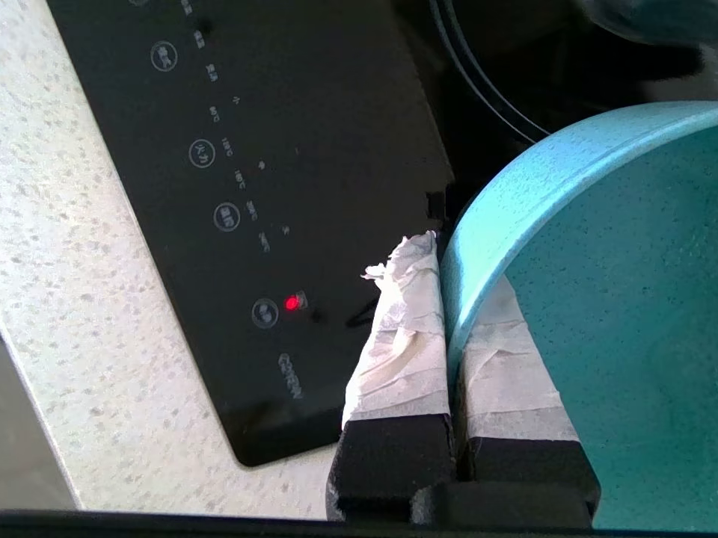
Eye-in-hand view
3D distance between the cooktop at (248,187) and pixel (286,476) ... 15cm
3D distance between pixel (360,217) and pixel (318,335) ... 6cm
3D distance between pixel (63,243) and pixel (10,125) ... 6cm
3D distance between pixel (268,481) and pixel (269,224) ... 13cm
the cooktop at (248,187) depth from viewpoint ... 23cm
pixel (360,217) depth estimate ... 23cm
